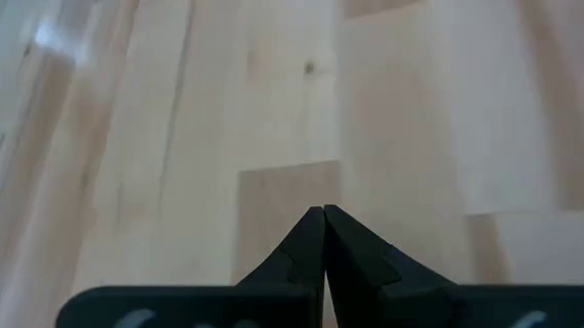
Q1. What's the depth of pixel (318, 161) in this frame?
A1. Roughly 14.1 cm

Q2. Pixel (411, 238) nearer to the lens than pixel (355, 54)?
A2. Yes

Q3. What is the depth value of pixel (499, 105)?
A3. Roughly 12.5 cm

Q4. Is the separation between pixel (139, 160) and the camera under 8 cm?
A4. No

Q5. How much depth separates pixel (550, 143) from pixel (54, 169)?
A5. Roughly 7.7 cm

